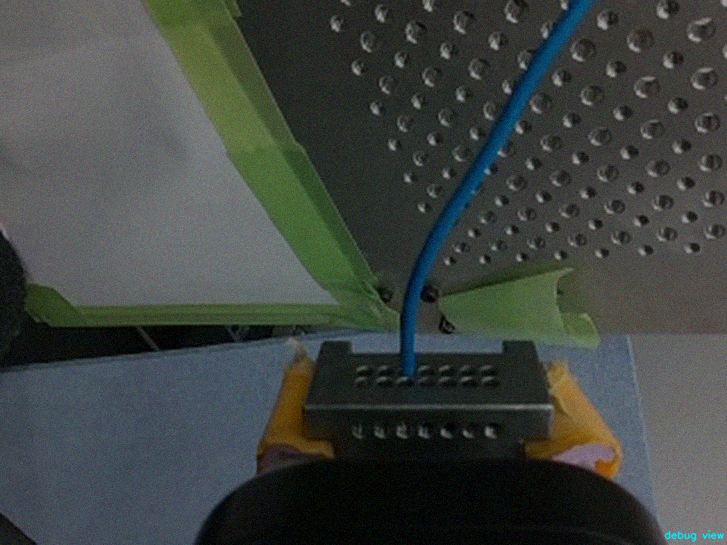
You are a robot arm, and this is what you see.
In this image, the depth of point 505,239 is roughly 34.2 cm.
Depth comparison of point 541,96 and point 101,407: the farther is point 101,407.
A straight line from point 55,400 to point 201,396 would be 13.3 cm long.
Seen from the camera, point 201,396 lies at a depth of 52.2 cm.
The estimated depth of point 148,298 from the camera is 50.9 cm.
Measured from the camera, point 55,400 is 56.8 cm away.
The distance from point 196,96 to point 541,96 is 16.0 cm.
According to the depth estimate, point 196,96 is 33.0 cm from the camera.
